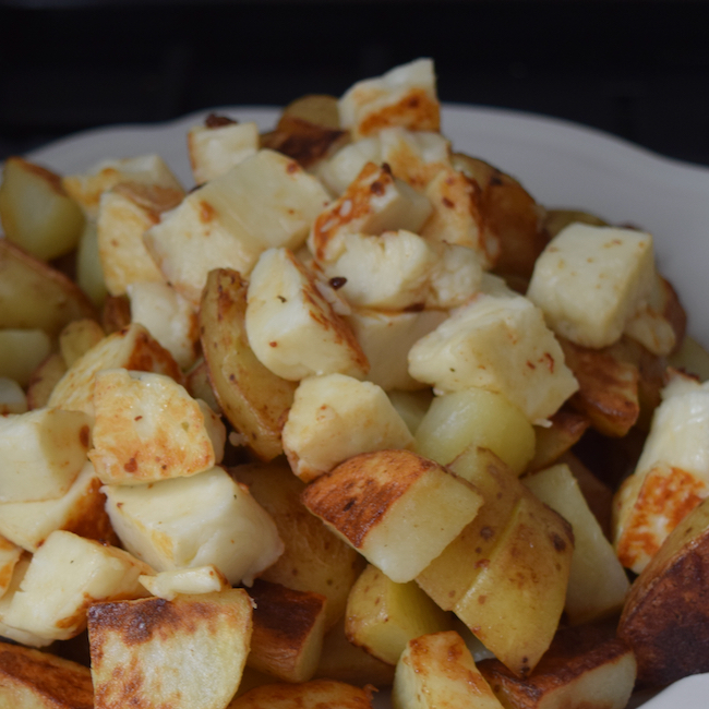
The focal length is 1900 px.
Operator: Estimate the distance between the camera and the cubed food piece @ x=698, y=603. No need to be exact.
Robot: Roughly 0.33 m from the viewpoint.
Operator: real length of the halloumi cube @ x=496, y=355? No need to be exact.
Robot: Approximately 0.03 m.
